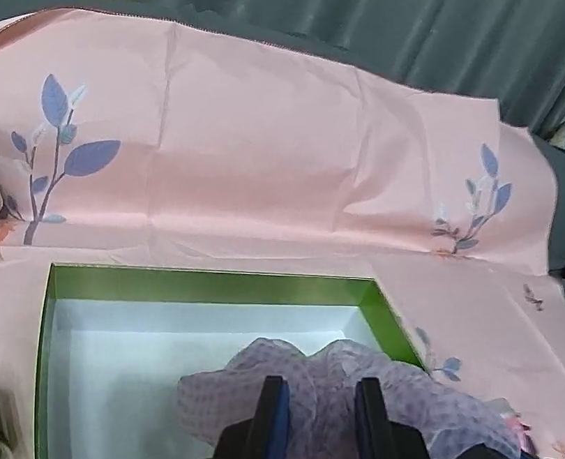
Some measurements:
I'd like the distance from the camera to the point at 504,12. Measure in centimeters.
96.7 cm
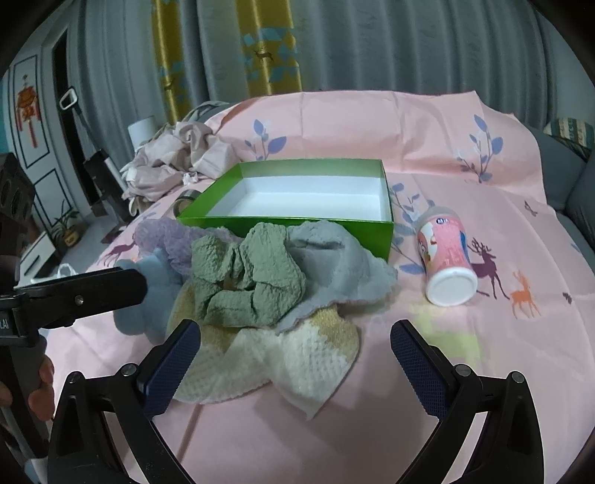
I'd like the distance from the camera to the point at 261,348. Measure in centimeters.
17.3 cm
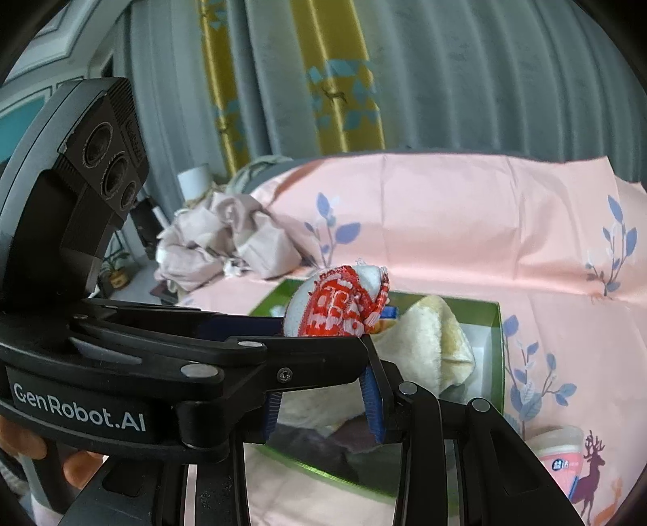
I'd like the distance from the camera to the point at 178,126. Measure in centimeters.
96.6 cm
